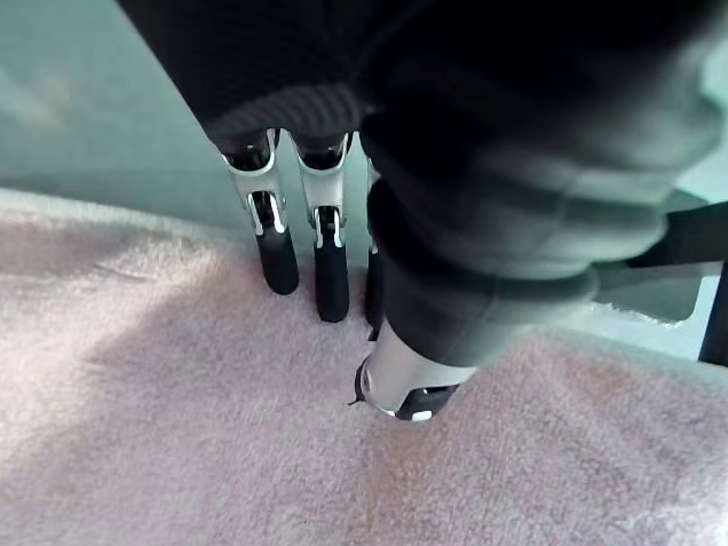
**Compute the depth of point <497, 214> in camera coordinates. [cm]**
The camera is 6.0cm from point <497, 214>.

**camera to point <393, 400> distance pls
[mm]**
The camera is 87mm from point <393, 400>.

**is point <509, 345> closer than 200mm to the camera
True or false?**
True

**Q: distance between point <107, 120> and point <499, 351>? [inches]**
Approximately 8.3in.

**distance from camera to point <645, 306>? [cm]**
About 17.3cm from the camera.

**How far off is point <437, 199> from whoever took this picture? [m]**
It's 0.060m away.

